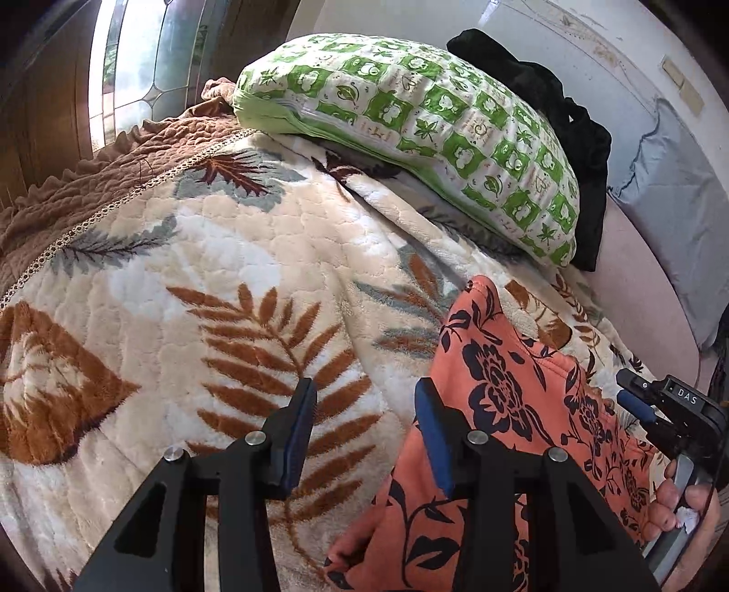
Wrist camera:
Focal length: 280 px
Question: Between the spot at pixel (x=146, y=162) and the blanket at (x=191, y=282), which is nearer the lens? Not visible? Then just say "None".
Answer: The blanket at (x=191, y=282)

